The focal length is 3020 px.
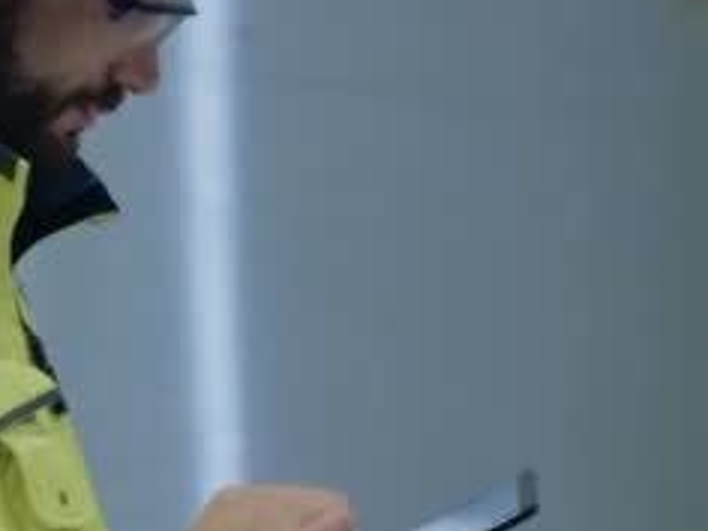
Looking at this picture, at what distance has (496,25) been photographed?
8.63 feet

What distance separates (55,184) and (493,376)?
3.97 ft

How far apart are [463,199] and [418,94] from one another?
0.10 metres

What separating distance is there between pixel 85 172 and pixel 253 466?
1.03m

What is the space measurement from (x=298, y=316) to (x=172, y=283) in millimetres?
123

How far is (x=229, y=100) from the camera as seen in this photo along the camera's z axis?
2.45 m

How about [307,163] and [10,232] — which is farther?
[307,163]

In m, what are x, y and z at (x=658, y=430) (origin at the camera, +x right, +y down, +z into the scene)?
(0.28, 0.15, 2.74)

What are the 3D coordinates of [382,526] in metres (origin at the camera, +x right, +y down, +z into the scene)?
(0.02, 0.22, 2.54)

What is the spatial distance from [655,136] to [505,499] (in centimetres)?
127

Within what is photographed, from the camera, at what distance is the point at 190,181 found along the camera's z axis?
2432 mm

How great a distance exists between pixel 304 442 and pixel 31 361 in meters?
1.07

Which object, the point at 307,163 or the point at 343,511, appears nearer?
the point at 343,511

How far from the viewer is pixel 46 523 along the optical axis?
1.32 meters

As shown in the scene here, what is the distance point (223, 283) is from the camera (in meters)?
2.45

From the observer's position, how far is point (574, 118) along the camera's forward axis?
8.79ft

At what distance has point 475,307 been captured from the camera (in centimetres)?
260

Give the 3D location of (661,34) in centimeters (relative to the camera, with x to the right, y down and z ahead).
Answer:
(28, -21, 276)

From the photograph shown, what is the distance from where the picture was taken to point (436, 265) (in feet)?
8.45

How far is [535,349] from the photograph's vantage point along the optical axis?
2639 millimetres
